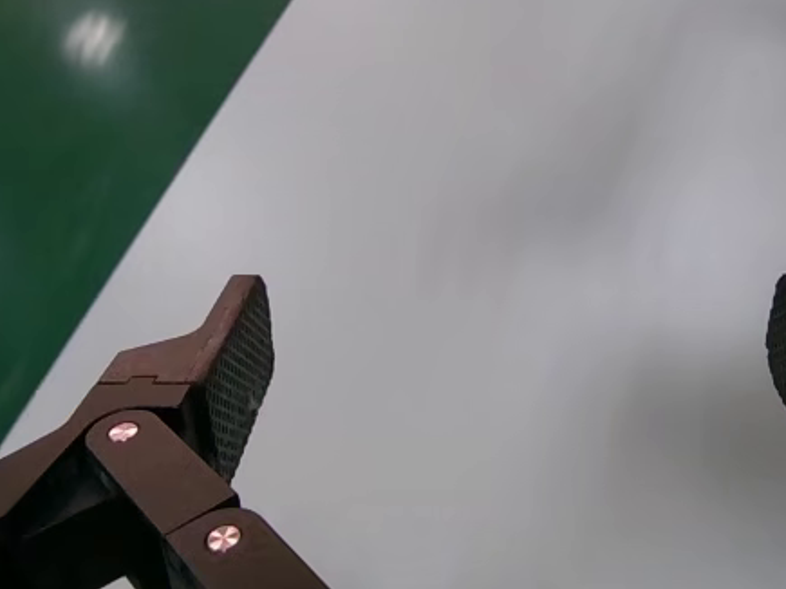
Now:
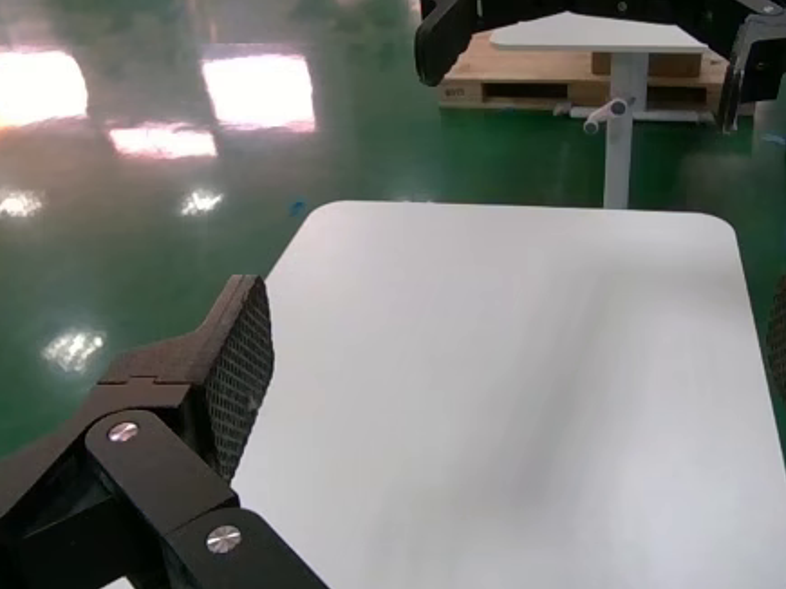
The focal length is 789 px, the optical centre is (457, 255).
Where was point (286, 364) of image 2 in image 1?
[339, 67]
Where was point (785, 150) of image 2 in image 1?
out of view
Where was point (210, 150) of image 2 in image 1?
out of view
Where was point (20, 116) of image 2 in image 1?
out of view
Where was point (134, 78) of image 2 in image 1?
out of view
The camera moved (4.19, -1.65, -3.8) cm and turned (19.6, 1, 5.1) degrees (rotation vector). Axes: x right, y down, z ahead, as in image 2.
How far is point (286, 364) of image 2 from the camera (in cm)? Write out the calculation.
In image 1: (339, 67)
Lens distortion: small
With the camera's turn undone = (339, 67) rotated by (-19.6, -1, -5.1) degrees = (323, 352)
Shift in x = 323 - 286 = 37 px
Pixels from centre = 323 - 457 = -134 px
Depth = (focal length × move right - pixels from centre × move ahead) / shift = (789 × 4.19 - (-134) × (-3.8)) / 37 = (3305.91 - 509.2) / 37 = 2796.71 / 37 = 75.6 cm
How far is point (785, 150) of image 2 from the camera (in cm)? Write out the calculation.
In image 1: out of view, so can't triangulate
Estimated depth ≈ 250.4 cm
